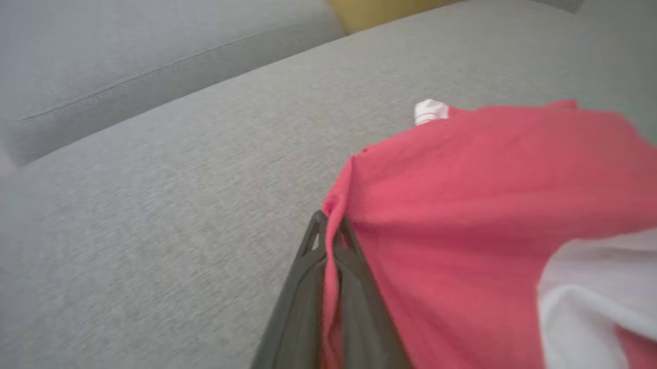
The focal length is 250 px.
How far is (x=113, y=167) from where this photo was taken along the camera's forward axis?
0.171 meters

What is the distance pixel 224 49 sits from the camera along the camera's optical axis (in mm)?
359

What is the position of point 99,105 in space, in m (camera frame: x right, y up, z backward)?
(-0.285, 0.113, -0.299)

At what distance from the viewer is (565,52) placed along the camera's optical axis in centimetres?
27.0

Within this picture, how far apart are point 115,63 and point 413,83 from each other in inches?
14.48

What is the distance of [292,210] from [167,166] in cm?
9.6

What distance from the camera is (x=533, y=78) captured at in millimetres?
227

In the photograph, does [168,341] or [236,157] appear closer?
[168,341]

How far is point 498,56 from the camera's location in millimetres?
251

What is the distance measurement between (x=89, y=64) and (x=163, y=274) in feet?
1.150

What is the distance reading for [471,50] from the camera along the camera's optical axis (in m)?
0.259

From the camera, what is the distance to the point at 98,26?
335 millimetres

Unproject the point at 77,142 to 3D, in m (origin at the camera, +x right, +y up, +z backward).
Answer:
(-0.206, 0.043, -0.196)

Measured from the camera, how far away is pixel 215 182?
158 millimetres

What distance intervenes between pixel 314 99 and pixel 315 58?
0.084 m

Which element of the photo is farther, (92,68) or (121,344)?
(92,68)

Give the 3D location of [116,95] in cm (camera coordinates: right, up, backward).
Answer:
(-26.9, 12.8, -30.6)

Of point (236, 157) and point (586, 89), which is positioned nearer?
point (236, 157)

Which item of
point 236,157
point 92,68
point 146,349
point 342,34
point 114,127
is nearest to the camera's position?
point 146,349

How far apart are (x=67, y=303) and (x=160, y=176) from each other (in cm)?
8.3

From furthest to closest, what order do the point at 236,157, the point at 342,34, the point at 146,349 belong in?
the point at 342,34 → the point at 236,157 → the point at 146,349

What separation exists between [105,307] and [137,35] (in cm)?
38.2

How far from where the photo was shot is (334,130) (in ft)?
0.601
